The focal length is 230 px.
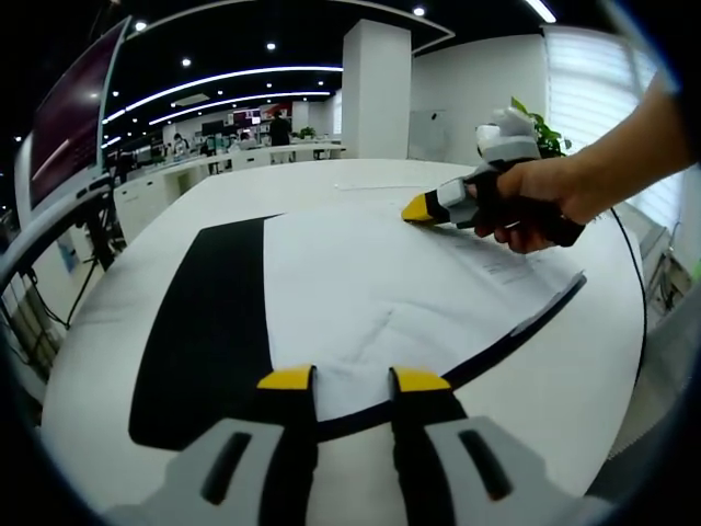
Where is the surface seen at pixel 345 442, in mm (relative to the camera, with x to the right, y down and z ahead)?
(-4, 87, 86)

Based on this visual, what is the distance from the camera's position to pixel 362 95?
2212mm

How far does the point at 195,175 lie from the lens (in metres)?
2.49

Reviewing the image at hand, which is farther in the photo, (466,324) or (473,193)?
(473,193)

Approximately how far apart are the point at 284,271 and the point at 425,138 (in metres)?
3.58

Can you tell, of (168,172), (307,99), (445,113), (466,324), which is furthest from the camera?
(307,99)

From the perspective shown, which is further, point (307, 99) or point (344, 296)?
point (307, 99)

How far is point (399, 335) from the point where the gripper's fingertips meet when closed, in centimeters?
3.7

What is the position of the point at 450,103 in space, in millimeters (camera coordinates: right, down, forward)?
(1403, -2282, 2518)

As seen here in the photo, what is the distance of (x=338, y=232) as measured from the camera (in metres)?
0.28

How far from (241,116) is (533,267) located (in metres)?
5.30

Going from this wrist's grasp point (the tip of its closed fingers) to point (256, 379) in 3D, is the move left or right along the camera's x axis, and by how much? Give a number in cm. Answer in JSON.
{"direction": "left", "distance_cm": 6.0}

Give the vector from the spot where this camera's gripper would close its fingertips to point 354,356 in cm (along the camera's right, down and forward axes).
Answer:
(-0.3, -0.3, 1.3)

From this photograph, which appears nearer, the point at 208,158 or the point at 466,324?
the point at 466,324

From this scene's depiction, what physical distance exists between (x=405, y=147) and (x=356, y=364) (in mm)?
3207

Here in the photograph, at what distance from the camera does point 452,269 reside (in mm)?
202

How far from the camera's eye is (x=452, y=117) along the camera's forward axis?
257.2 cm

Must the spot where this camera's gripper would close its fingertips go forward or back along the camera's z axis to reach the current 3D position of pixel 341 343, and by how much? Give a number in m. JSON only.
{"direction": "forward", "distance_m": 0.022}

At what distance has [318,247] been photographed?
245 mm

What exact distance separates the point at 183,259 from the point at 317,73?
22.234ft

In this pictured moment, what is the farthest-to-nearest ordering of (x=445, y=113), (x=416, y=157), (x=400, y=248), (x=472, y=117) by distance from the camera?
1. (x=416, y=157)
2. (x=445, y=113)
3. (x=472, y=117)
4. (x=400, y=248)

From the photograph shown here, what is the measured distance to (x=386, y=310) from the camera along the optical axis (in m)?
0.16

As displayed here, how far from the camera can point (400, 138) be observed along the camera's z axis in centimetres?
269.9

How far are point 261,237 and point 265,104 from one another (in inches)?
288.93

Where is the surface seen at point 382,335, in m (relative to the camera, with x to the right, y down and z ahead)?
(0.019, 0.047, 0.141)

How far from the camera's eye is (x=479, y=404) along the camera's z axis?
98mm

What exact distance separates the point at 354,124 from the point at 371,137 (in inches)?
10.95
